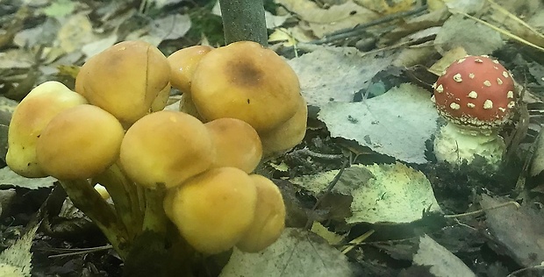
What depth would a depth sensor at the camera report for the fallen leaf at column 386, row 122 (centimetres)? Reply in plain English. The camera is 47.9 centimetres from the fallen leaf at column 386, row 122.
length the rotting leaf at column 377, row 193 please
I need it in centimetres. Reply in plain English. It comes to about 6.8 centimetres.
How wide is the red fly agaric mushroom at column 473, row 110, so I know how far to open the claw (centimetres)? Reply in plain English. The red fly agaric mushroom at column 473, row 110: about 3.8 centimetres.
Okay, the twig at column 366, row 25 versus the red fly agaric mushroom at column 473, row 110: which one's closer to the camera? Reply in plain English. The red fly agaric mushroom, it seems.
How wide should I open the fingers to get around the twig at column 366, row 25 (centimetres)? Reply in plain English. That'd be about 0.4 centimetres.
